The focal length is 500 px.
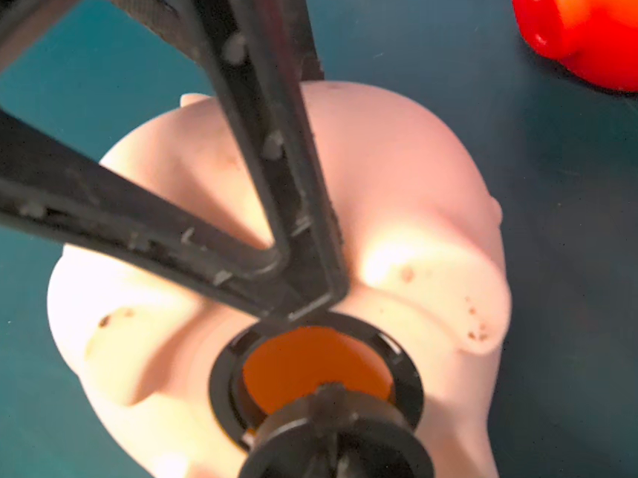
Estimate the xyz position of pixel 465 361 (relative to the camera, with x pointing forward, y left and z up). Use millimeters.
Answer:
(103, -30, -23)

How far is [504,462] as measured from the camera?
0.152 metres

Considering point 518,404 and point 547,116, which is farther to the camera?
point 547,116

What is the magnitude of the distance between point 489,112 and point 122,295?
0.187m

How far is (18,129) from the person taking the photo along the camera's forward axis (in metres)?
0.067

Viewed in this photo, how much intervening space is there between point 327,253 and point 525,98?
0.589 feet

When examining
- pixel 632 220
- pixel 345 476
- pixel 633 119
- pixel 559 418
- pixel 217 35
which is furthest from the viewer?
pixel 633 119

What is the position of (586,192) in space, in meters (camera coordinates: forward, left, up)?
(0.190, -0.103, 0.017)

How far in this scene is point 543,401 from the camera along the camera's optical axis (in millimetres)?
157

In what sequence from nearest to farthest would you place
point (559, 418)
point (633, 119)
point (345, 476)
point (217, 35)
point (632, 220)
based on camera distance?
point (217, 35)
point (345, 476)
point (559, 418)
point (632, 220)
point (633, 119)

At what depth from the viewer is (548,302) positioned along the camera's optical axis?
0.566ft

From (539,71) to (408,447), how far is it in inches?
7.77

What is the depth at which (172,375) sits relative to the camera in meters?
0.106

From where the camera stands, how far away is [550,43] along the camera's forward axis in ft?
0.638

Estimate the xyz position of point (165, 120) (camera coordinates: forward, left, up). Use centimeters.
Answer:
(10.9, 3.4, 2.5)

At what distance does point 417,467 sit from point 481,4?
0.821 feet

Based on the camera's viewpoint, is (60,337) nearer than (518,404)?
Yes

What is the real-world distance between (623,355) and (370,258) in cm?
11.2

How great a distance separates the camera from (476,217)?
103 mm

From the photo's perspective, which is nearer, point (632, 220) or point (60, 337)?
point (60, 337)

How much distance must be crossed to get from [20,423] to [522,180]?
225mm

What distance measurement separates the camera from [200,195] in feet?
0.320

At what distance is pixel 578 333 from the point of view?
16.4 centimetres
